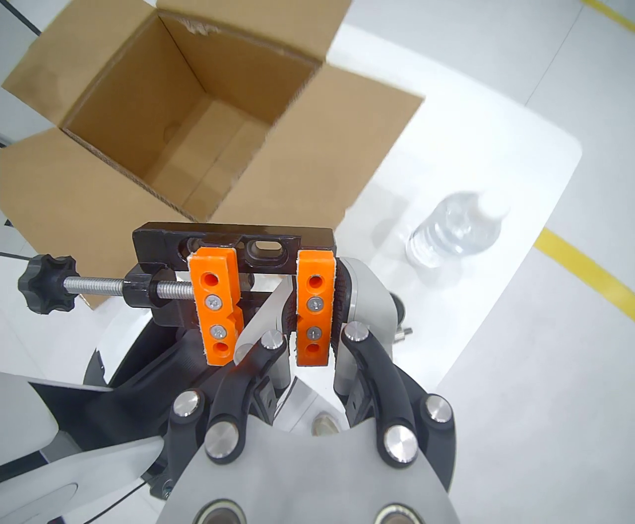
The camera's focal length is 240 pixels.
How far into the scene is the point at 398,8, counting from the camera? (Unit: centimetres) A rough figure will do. 122 cm
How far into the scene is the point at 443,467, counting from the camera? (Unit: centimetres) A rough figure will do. 6 cm
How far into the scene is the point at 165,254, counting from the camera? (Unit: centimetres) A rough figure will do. 12 cm
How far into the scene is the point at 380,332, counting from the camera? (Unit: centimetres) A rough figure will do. 9 cm
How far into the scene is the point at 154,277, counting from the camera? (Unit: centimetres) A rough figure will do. 11 cm
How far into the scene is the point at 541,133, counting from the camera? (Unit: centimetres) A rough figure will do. 37 cm
